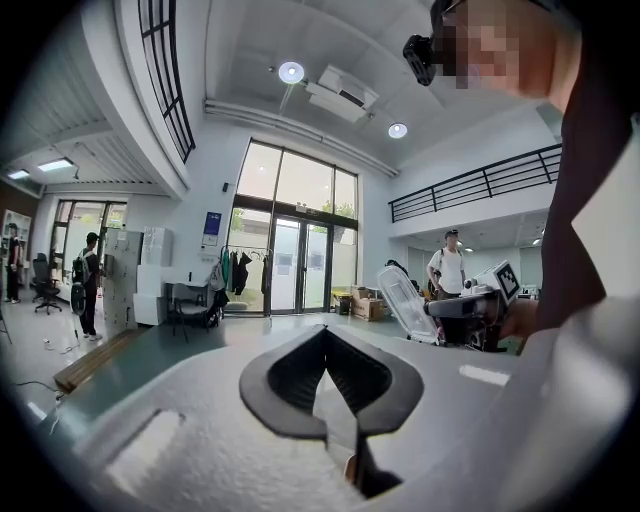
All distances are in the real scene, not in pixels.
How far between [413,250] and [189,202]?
22.691 feet

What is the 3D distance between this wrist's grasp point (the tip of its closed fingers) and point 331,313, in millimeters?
3971

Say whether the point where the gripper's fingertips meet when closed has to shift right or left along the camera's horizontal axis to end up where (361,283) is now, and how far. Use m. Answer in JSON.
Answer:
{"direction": "right", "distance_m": 1.108}

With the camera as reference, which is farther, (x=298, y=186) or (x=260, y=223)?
(x=298, y=186)

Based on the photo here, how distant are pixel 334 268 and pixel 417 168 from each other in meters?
4.15

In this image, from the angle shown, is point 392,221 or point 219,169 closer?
point 219,169

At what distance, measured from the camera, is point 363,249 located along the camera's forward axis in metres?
4.22

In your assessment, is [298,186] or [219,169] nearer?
[219,169]

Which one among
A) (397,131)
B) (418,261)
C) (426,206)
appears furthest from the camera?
(418,261)

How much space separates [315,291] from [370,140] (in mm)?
5213

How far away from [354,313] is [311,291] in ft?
4.08

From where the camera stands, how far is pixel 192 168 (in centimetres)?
234.8

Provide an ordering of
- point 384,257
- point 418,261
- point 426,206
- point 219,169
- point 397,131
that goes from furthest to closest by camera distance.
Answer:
point 418,261, point 384,257, point 426,206, point 397,131, point 219,169

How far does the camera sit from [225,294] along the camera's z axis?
2471 mm

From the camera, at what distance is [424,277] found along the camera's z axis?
18.324ft

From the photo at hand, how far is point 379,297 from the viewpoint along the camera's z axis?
12.206ft

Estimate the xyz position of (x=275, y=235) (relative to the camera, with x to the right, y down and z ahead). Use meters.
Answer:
(-1.070, -0.376, 3.392)

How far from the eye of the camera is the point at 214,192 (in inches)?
102.08

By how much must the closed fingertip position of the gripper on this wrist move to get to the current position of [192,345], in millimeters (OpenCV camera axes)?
(-1740, 1207, 1347)

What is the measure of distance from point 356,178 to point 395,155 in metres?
1.80

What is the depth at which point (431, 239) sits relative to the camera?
5.00 metres

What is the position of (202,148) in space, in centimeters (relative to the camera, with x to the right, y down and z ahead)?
(-264.6, -229.5, 243.4)

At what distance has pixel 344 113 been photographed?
299.1cm

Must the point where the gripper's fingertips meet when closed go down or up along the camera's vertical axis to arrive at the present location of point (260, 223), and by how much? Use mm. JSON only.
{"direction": "up", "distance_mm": 694}

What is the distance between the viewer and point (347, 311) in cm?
375.0

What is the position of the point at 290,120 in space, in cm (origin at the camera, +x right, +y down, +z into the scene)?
(-76.9, -323.0, 298.1)

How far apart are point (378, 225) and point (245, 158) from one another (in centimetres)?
421.1
